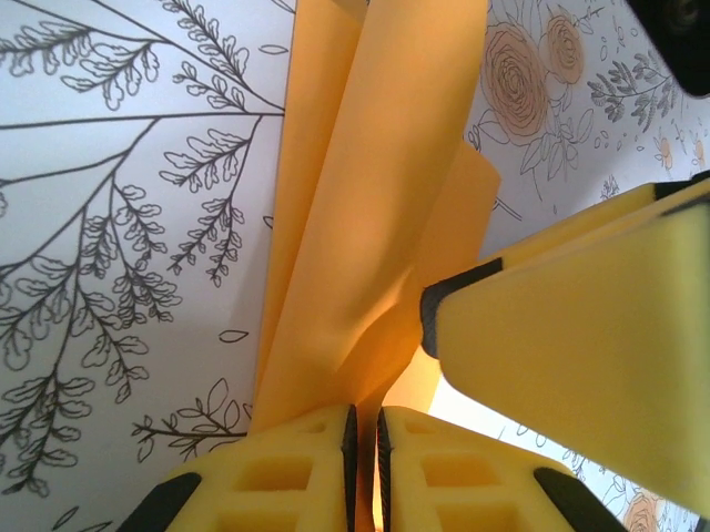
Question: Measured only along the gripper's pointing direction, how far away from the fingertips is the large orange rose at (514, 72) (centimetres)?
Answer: 9.0 centimetres ahead.

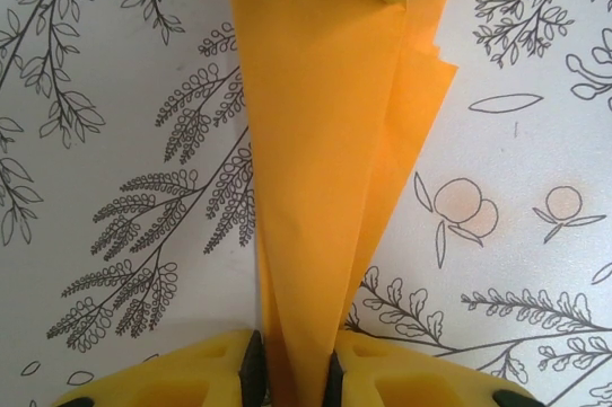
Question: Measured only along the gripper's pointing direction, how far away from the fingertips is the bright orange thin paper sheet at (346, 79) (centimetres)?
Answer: 1.9 centimetres ahead.

